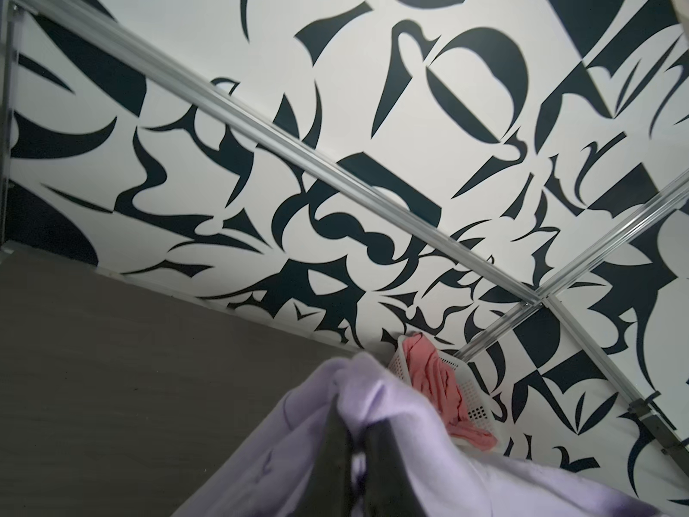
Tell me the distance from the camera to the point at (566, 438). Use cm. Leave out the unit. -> 71.3
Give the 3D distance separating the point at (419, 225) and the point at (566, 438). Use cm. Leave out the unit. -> 62.3
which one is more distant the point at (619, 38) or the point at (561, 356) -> point at (561, 356)
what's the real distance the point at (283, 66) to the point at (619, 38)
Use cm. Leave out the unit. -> 57.1
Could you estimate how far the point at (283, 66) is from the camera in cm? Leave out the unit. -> 44.9
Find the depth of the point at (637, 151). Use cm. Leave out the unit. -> 60.2
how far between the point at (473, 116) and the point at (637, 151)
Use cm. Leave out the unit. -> 41.3
